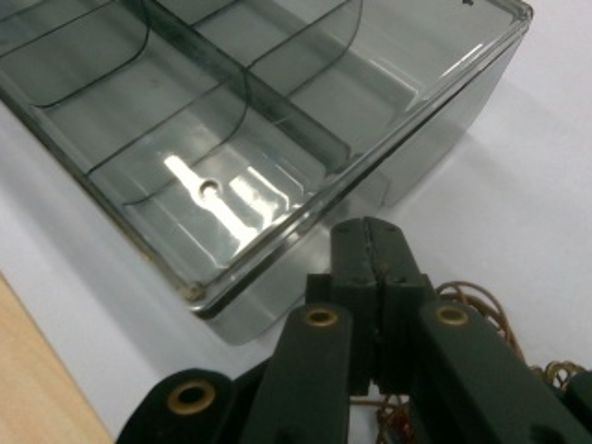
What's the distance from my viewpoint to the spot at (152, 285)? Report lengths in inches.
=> The camera is 4.5 inches from the spot at (152, 285).
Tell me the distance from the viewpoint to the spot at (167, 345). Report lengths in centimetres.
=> Looks like 11.5 centimetres.
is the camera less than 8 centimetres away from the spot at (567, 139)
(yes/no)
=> no
